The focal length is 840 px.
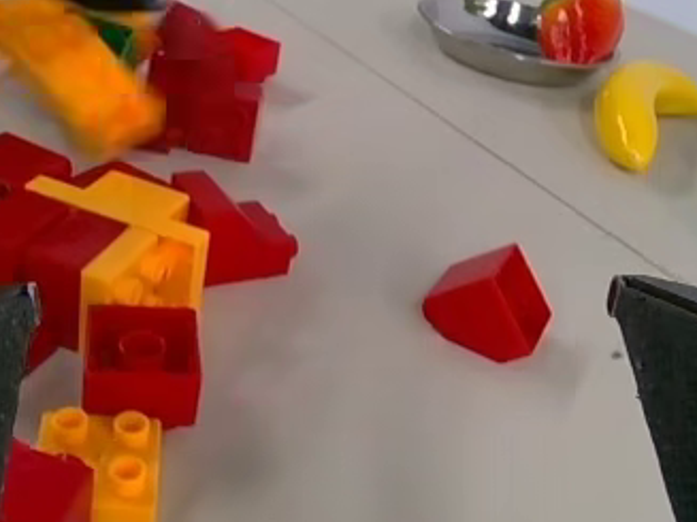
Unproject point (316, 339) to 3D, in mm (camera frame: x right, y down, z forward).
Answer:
(-11, 27, 285)

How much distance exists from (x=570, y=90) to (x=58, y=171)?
0.385 m

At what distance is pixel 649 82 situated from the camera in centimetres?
52.8

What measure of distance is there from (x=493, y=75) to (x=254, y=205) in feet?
0.973

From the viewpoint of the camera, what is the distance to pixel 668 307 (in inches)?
3.63

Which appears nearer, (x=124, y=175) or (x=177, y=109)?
(x=124, y=175)

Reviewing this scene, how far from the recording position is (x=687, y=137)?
539 millimetres

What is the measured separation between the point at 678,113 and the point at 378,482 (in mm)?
420

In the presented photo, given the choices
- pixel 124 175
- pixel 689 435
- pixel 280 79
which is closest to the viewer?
pixel 689 435

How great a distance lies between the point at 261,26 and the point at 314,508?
40.7 cm

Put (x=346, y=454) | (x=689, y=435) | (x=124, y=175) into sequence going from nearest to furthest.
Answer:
(x=689, y=435)
(x=346, y=454)
(x=124, y=175)

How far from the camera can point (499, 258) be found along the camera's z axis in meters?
0.300

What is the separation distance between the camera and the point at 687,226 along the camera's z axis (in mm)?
424

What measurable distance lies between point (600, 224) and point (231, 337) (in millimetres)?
208

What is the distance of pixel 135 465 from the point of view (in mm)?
205

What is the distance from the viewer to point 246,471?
8.97 inches

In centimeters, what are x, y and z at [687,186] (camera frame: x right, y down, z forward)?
(18.3, -4.1, 46.9)

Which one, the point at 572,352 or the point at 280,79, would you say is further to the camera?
the point at 280,79

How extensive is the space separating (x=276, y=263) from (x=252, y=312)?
26 millimetres

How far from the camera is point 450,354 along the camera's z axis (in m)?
0.294

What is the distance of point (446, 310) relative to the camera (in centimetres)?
29.8

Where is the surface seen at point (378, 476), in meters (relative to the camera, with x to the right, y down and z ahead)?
(0.008, 0.060, 0.237)

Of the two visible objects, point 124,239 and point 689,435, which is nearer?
point 689,435
